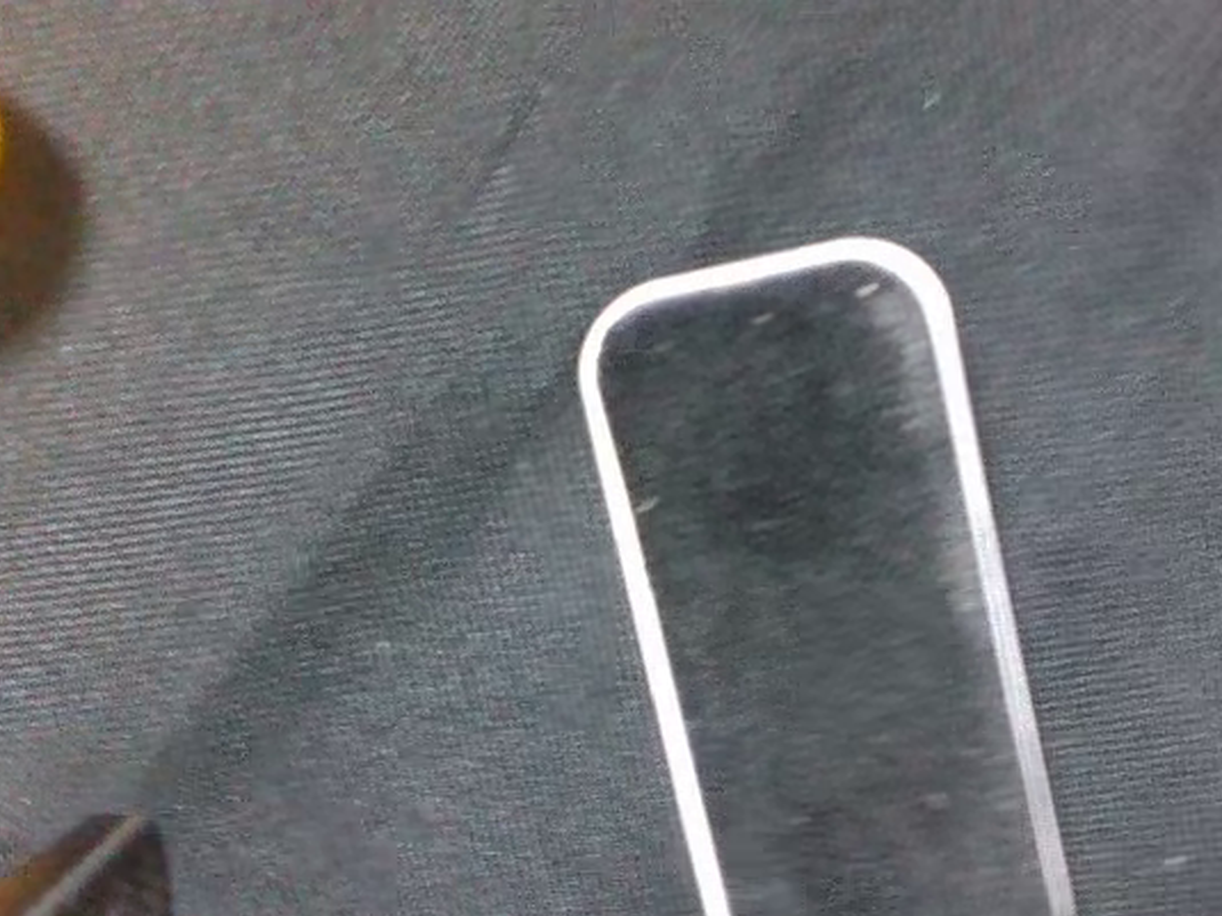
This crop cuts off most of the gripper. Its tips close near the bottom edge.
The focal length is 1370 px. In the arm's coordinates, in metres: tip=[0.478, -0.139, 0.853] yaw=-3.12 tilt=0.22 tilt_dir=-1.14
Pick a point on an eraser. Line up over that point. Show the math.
Eraser: pixel (825, 631)
Going straight down, the gripper lands at: (733, 610)
Gap right in the picture: about 0.016 m
Gap up in the picture: about -0.004 m
Picture right, in the arm's axes = (cos(yaw), sin(yaw)) = (cos(-3.12), sin(-3.12)) = (-1.000, -0.022)
Picture up, in the arm's axes = (-sin(yaw), cos(yaw)) = (0.022, -1.000)
Move = gap right * picture right + gap up * picture up = 0.016 * (-1.000, -0.022) + (-0.004) * (0.022, -1.000) = (-0.016, 0.004) m
New position = tip + move = (0.478, -0.139) + (-0.016, 0.004) = (0.462, -0.135) m
Length of the move = sqrt((-0.016)^2 + 0.004^2) = 0.016 m
Lined up before the move (within 0.02 m)? 0.016 < 0.02, so yes
